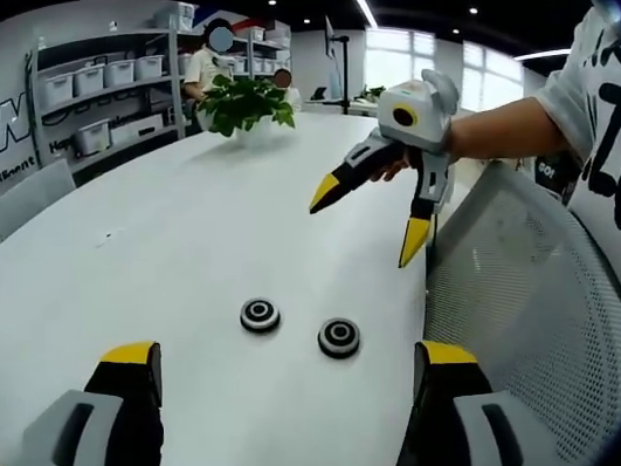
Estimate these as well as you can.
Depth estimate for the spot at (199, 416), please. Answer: 165 millimeters
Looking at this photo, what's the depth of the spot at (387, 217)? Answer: 466 millimeters
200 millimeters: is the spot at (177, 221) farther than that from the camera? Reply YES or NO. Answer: YES
